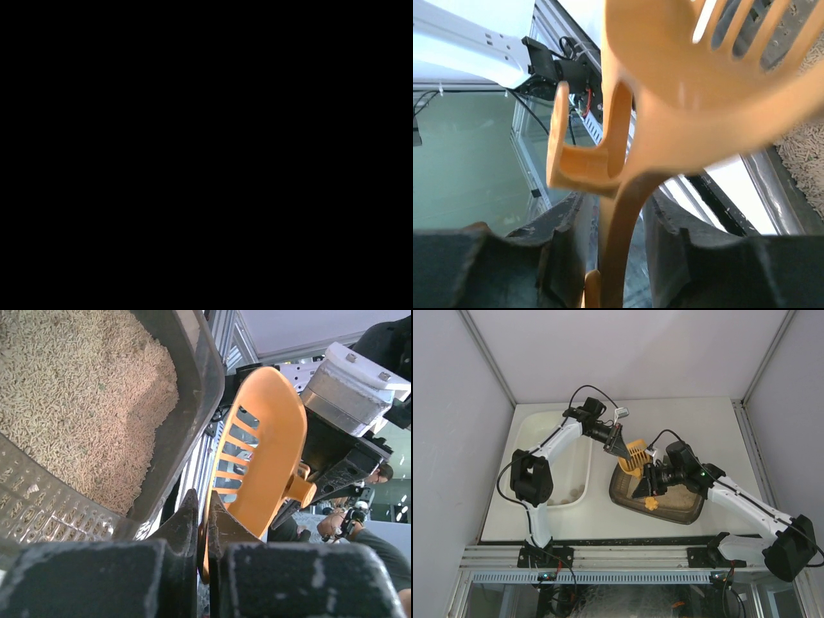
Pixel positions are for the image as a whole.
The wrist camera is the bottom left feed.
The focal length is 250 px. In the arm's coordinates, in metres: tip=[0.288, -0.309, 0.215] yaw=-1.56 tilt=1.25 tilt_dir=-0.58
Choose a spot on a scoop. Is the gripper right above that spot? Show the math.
Scoop: pixel (263, 445)
Spot straight below the gripper: (73, 488)
Offset right in the image ≈ 0.054 m
Offset up in the image ≈ 0.033 m
Image right, in the arm's axes = (cos(yaw), sin(yaw)) = (cos(-1.56), sin(-1.56)) = (0.011, -1.000)
Image up, in the arm's axes = (-sin(yaw), cos(yaw)) = (1.000, 0.011)
Move = offset right · image right + offset up · image up = 0.054 · (0.011, -1.000) + 0.033 · (1.000, 0.011) = (0.034, -0.054) m
Target = tip + move = (0.288, -0.309) + (0.034, -0.054) = (0.322, -0.363) m
Length of the move = √(0.034² + (-0.054)²) = 0.064 m
Lined up (within 0.02 m)? 0.064 ≥ 0.02, so no
